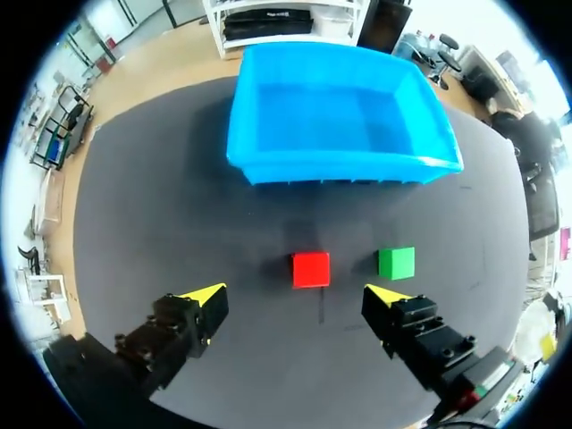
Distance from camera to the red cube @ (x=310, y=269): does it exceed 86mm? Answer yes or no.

Yes.

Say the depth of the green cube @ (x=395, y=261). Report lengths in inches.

Roughly 6.2in from the viewpoint.

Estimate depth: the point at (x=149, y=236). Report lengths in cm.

Depth: 18.2cm.

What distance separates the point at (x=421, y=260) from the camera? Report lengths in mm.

Close to 187mm.

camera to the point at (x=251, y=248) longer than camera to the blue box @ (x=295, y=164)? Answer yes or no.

Yes.

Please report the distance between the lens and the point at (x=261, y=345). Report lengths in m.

That's 0.172m.

